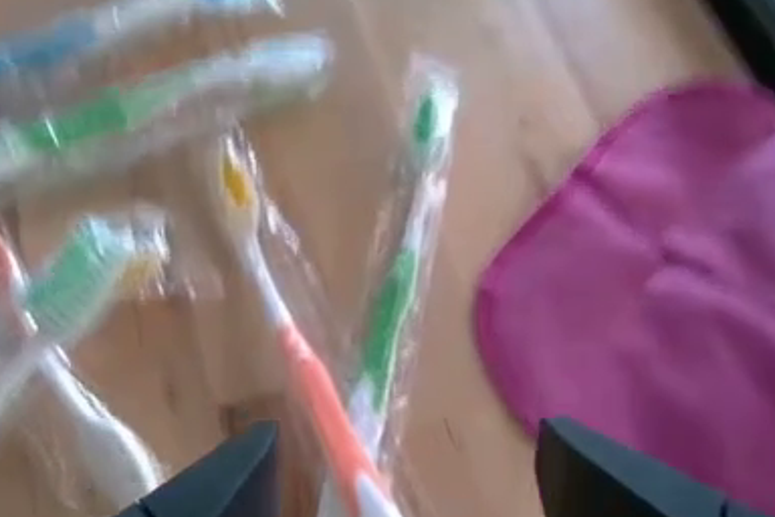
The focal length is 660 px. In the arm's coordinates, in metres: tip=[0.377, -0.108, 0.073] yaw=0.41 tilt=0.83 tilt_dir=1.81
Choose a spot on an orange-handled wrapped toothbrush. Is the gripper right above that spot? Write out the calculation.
Orange-handled wrapped toothbrush: at (338, 435)
Where the gripper would land: (349, 513)
Offset right in the image ≈ -0.005 m
Offset up in the image ≈ 0.019 m
Image right, in the arm's axes = (cos(yaw), sin(yaw)) = (cos(0.41), sin(0.41)) = (0.917, 0.399)
Image up, in the arm's axes = (-sin(yaw), cos(yaw)) = (-0.399, 0.917)
Move = offset right × image right + offset up × image up = -0.005 × (0.917, 0.399) + 0.019 × (-0.399, 0.917) = (-0.012, 0.015) m
Goal = tip + move = (0.377, -0.108) + (-0.012, 0.015) = (0.365, -0.093) m
Distance to move = √((-0.012)² + 0.015²) = 0.019 m
Lined up (within 0.02 m)? 0.019 < 0.02, so yes
